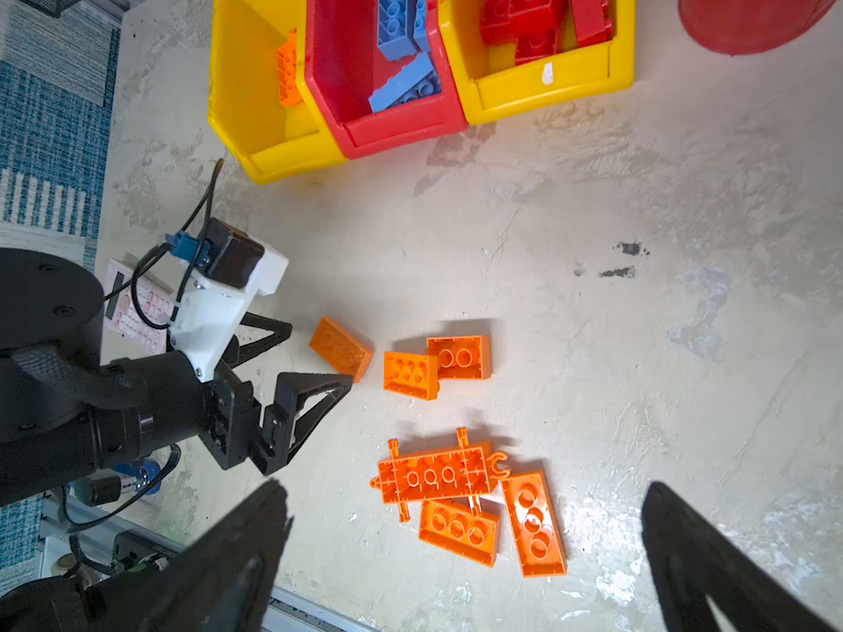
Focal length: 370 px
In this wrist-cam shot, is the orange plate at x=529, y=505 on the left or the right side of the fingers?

right

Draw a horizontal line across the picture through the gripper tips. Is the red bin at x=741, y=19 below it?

no

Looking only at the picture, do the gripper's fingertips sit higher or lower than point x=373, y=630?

higher

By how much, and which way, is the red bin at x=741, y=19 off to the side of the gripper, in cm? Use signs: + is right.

17.3

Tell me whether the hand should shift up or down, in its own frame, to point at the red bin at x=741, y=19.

up

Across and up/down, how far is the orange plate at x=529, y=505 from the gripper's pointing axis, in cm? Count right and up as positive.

[5.0, -15.4]

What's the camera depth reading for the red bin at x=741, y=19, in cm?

22.3

